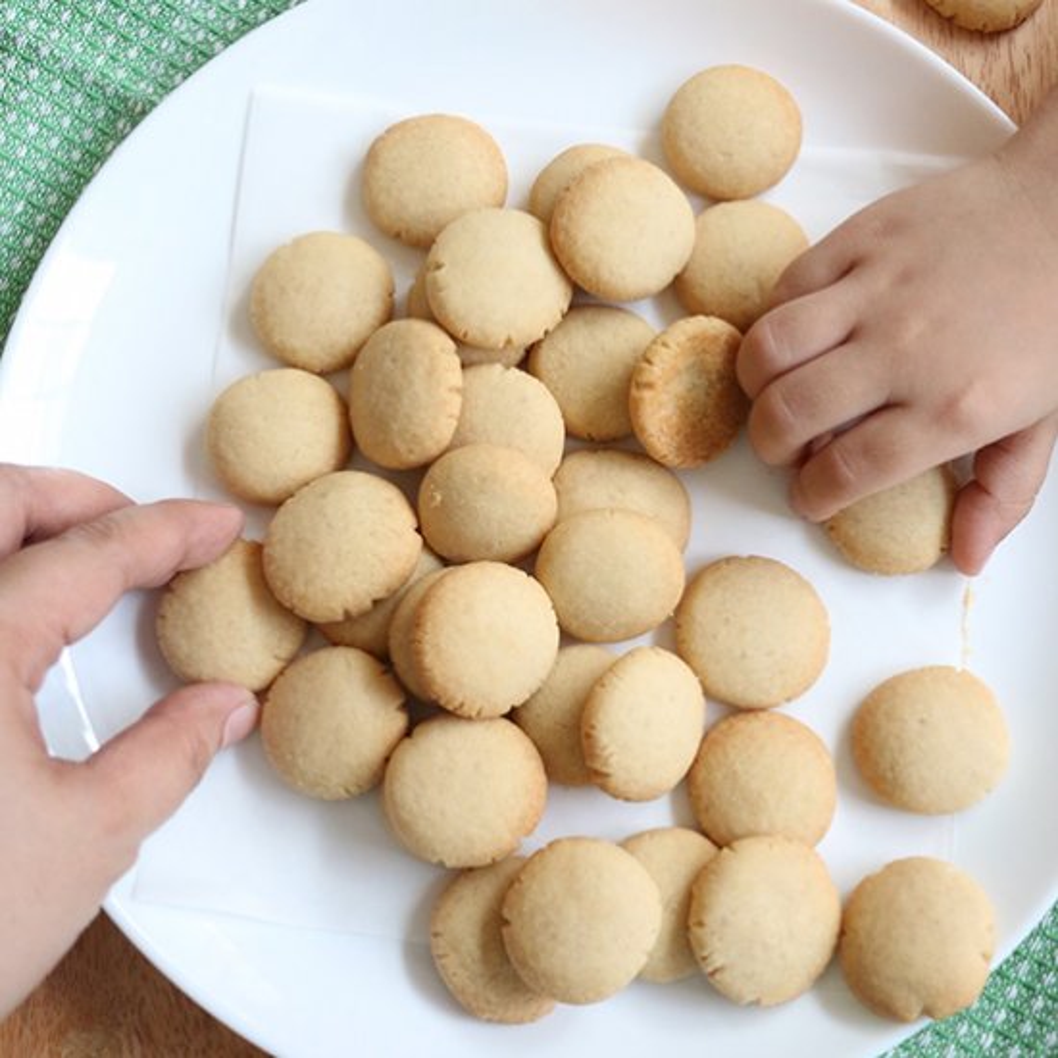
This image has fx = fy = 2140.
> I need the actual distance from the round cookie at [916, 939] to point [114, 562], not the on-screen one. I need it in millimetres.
Roughly 174 millimeters.
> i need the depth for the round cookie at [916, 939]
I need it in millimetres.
It's about 424 millimeters away.
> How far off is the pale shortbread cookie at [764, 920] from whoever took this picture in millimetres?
I'd say 423 millimeters.
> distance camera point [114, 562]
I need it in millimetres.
About 411 millimeters from the camera.
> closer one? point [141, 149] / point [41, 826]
Point [41, 826] is the nearer one.
